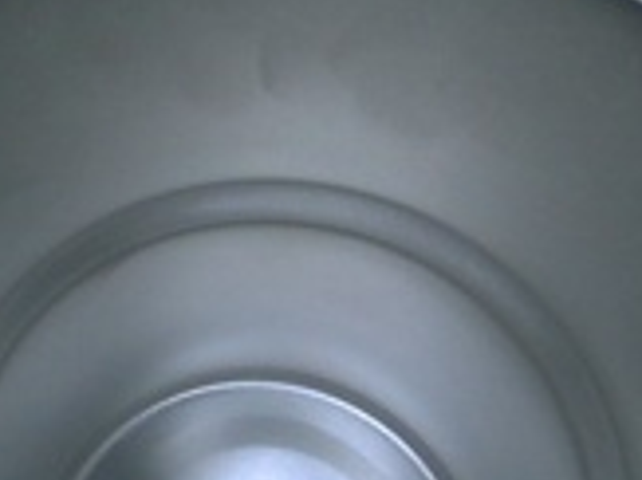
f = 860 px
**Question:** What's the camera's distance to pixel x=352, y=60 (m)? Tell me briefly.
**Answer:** It's roughly 0.094 m from the lens.

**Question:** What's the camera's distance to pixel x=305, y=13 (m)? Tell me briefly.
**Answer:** It's roughly 0.091 m from the lens.

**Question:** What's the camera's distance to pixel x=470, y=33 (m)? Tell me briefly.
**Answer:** It's roughly 0.090 m from the lens.

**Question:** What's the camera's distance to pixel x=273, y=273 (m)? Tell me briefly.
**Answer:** It's roughly 0.111 m from the lens.

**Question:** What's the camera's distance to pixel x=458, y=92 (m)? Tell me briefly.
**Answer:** It's roughly 0.094 m from the lens.

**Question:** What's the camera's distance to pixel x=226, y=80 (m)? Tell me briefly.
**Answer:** It's roughly 0.095 m from the lens.

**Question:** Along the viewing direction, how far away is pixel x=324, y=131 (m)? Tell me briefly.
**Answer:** 0.100 m, roughly.

